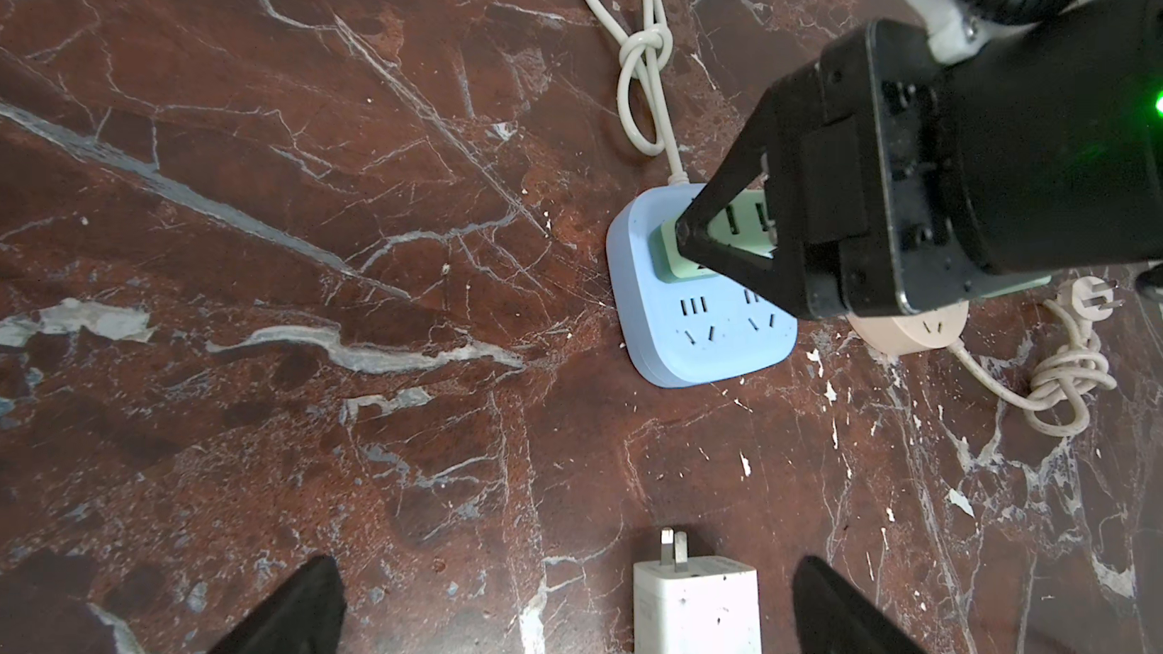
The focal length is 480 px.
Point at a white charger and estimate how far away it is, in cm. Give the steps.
Pixel: (697, 598)
Opposite edges: (633, 634), (759, 629)
Apparent span = sqrt((759 - 633)**2 + (634 - 629)**2) = 126 px
Actual span ~ 5.7 cm
Depth = focal length * actual span / apparent span = 480 * 5.7 / 126 = 21.7 cm
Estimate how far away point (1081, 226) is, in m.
0.102
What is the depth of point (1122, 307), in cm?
48.6
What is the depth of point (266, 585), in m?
0.179
